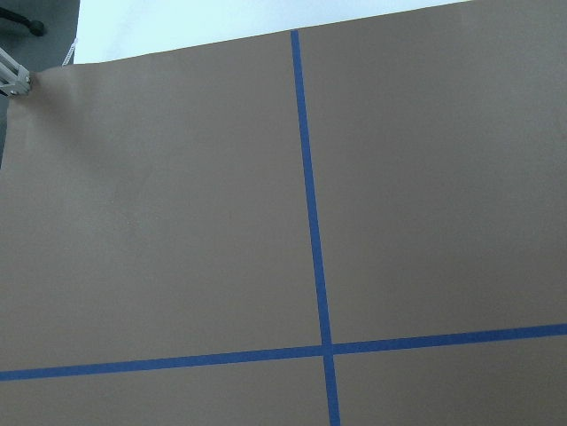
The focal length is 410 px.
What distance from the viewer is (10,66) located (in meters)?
0.535

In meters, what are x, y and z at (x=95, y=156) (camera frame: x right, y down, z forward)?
(-0.239, -0.074, 0.521)

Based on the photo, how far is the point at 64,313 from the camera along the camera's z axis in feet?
1.527

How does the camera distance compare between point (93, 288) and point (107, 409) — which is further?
point (93, 288)

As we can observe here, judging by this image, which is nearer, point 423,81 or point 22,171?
point 423,81

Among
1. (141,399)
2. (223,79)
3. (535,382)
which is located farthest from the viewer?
(223,79)

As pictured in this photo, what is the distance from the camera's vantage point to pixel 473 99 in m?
0.473

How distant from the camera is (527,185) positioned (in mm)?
435

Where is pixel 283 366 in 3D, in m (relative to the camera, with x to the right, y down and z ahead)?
(0.000, 0.152, 0.416)

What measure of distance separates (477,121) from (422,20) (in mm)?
153

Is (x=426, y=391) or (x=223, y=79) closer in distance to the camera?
(x=426, y=391)

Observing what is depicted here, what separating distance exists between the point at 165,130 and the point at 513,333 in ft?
1.468

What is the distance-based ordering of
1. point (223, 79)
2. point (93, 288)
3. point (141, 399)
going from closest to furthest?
point (141, 399) → point (93, 288) → point (223, 79)

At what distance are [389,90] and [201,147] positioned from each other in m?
0.236

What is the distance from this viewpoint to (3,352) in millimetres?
462

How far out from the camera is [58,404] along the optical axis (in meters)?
0.436

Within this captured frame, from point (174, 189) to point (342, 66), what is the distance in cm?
25.6

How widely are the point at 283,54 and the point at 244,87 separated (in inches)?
2.58

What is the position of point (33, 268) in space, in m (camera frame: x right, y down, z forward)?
(-0.297, 0.063, 0.487)

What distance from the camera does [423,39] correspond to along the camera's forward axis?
50.6 centimetres

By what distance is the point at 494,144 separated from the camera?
454 mm

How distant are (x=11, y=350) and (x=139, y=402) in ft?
0.545

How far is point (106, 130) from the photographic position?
1.742 feet
